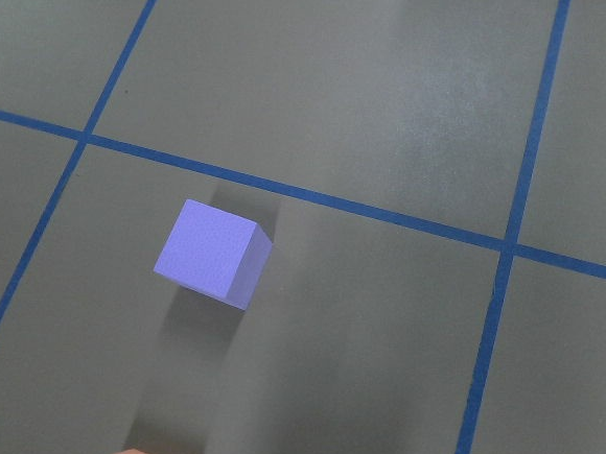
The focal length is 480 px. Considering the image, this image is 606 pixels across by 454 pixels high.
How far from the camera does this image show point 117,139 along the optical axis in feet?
1.541

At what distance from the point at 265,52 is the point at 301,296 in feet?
0.804

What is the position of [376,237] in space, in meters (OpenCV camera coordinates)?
(0.062, 0.009, 0.406)

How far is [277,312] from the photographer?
0.399 m

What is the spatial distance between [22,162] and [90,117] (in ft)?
0.261

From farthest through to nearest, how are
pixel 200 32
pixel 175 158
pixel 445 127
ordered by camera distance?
pixel 200 32, pixel 175 158, pixel 445 127

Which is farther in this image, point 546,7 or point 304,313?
point 546,7

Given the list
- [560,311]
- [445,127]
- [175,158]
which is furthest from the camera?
[175,158]

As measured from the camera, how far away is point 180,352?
401 millimetres

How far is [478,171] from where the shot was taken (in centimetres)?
41.0

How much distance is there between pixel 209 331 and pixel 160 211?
12.1 cm

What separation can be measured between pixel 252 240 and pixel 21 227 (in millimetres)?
247

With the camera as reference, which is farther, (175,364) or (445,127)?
(445,127)

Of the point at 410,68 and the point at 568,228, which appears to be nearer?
the point at 568,228

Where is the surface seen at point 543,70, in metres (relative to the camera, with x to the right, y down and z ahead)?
(0.216, -0.140, 0.429)

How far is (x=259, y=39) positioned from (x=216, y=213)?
0.212 metres

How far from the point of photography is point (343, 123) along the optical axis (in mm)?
441

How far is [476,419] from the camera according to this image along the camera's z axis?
0.356 metres

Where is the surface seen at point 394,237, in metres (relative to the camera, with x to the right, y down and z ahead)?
(0.077, 0.009, 0.404)

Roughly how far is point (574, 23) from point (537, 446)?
14.40 inches

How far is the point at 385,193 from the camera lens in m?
0.416

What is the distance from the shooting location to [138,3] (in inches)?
20.28

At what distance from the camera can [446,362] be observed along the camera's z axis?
0.370m
